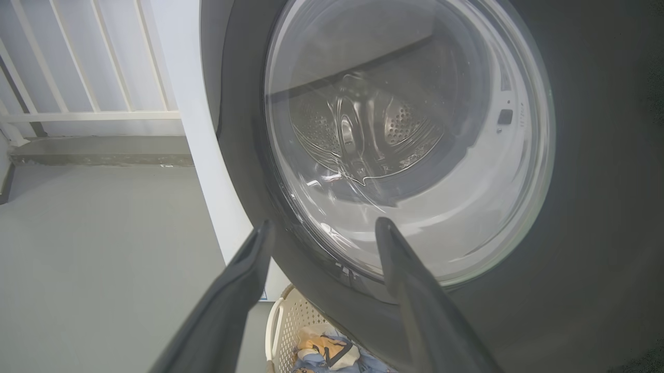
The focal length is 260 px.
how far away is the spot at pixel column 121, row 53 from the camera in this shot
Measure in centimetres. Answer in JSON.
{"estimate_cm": 100.2}

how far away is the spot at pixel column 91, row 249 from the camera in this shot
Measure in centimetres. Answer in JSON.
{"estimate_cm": 75.4}

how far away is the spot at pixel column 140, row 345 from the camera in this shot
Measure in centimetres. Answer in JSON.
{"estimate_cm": 52.5}

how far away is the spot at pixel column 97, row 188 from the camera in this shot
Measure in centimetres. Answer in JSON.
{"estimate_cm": 104.0}

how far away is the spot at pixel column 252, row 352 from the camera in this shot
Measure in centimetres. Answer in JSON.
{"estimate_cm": 51.6}

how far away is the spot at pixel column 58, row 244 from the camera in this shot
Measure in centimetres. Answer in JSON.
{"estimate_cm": 76.8}

